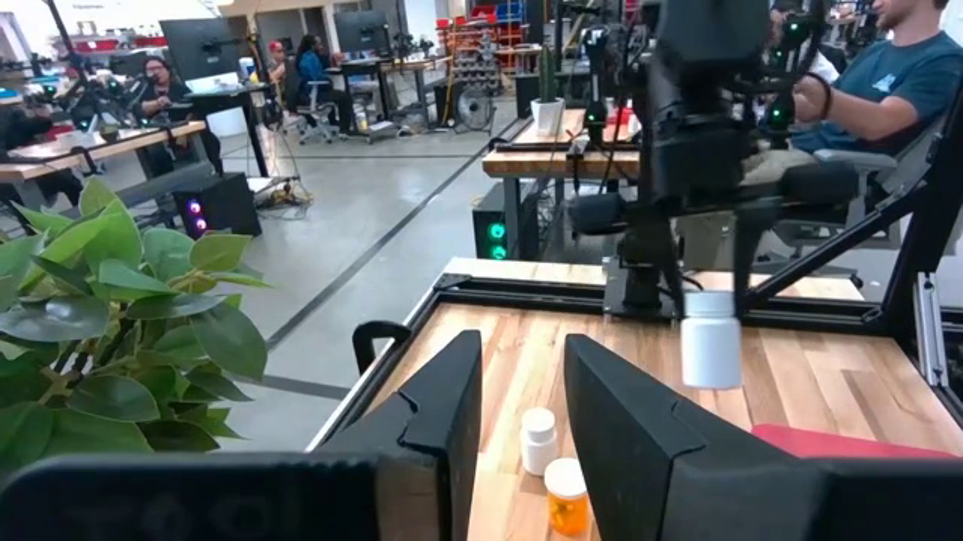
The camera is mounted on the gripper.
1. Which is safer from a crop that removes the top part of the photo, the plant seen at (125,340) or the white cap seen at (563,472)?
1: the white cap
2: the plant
1: the white cap
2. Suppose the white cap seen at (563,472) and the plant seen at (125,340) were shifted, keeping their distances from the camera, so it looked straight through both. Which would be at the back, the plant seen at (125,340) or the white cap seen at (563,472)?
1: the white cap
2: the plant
1: the white cap
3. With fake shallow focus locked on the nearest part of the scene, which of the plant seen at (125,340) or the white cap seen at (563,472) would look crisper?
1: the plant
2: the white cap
1: the plant
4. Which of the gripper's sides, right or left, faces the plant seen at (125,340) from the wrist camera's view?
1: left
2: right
1: left
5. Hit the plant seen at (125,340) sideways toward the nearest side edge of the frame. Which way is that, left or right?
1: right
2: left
2: left
